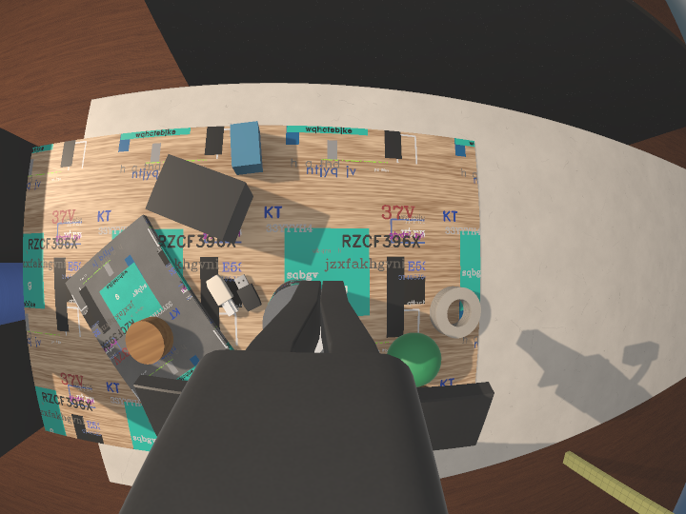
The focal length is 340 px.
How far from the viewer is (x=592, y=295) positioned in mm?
426

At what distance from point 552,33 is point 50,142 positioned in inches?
74.70

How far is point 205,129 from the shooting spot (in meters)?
0.344

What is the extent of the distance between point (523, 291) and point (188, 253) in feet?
1.355

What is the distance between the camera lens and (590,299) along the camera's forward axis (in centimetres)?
42.6

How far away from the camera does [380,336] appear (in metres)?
0.371

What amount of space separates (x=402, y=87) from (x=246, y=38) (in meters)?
0.429

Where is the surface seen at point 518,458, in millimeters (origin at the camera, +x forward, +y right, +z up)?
(1446, 955, -1095)

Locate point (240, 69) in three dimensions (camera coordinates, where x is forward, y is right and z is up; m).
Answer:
(0.706, -0.246, 0.450)

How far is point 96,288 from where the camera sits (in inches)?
12.27

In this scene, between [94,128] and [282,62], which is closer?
[94,128]

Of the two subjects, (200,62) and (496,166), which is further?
(200,62)

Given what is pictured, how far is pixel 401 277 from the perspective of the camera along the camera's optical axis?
376 millimetres

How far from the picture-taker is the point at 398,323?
0.375 m

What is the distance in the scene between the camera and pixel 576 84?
2.194 feet

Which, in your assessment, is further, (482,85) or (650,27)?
(482,85)

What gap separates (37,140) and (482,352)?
1911 millimetres

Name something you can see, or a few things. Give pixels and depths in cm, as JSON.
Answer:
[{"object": "ball", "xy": [417, 356], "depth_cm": 31.9}, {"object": "cylinder", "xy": [149, 340], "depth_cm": 29.4}, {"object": "USB stick", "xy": [247, 293], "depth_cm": 34.2}, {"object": "book", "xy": [141, 292], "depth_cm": 32.1}, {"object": "plug", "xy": [222, 294], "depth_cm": 33.3}, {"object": "block", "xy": [200, 198], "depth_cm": 28.0}]
